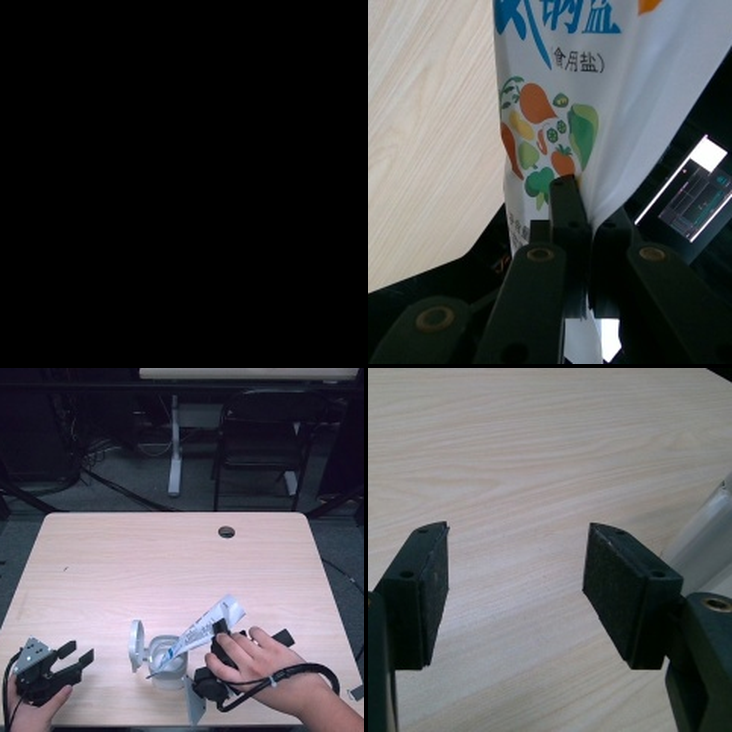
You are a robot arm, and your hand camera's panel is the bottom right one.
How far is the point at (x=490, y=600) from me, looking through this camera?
17.9 cm.
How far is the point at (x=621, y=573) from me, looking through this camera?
9.2 cm.
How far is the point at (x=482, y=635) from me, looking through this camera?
16.5 cm.
